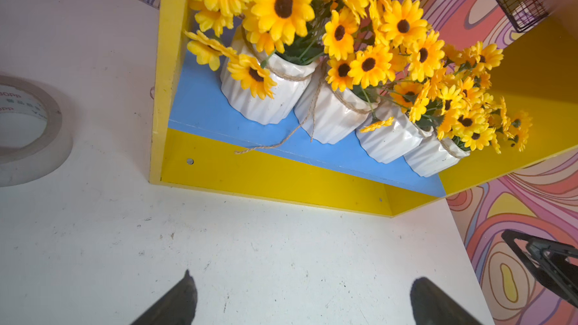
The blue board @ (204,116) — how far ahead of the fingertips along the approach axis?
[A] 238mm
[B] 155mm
B
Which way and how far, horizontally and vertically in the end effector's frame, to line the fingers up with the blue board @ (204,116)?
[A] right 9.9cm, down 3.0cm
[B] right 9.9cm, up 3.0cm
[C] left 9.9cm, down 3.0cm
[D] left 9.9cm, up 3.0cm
D
